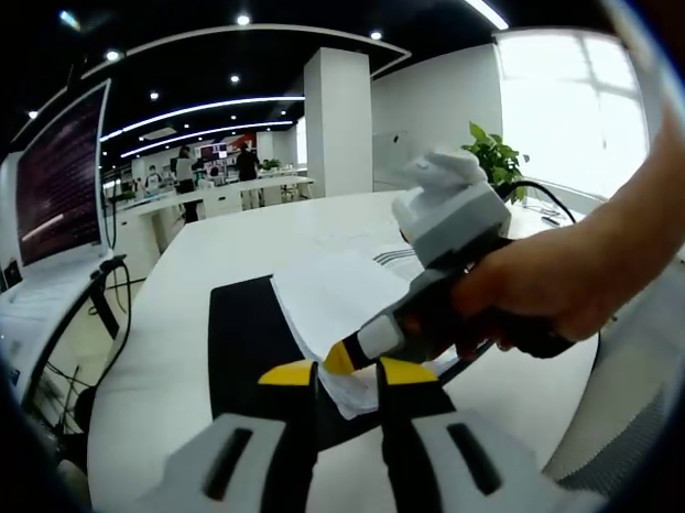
Q: Tell me the distance from the viewpoint to pixel (446,72). Use cm. Use a full sentence.
A: Measured from the camera, pixel (446,72) is 213.8 cm away.
Q: Who's closer to the camera, pixel (227,129) or the potted plant at pixel (493,161)? Use a full sentence.
A: Looking at pixel (227,129) and the potted plant at pixel (493,161), the camera sits closer to the potted plant at pixel (493,161).
Q: I want to know how far pixel (517,261) is from the camera. Use cm. Use a full sentence.
A: From where the picture was taken, pixel (517,261) is about 8.9 cm away.
Q: Tell me the distance between pixel (446,72) and the potted plant at pixel (493,161). Use cm. Use a full sentence.
A: The Euclidean distance from pixel (446,72) to the potted plant at pixel (493,161) measures 266.1 cm.
Q: What's the spatial distance between pixel (520,353) and pixel (227,129) (cm)? Use a full sentence.
A: The Euclidean distance from pixel (520,353) to pixel (227,129) measures 715.7 cm.
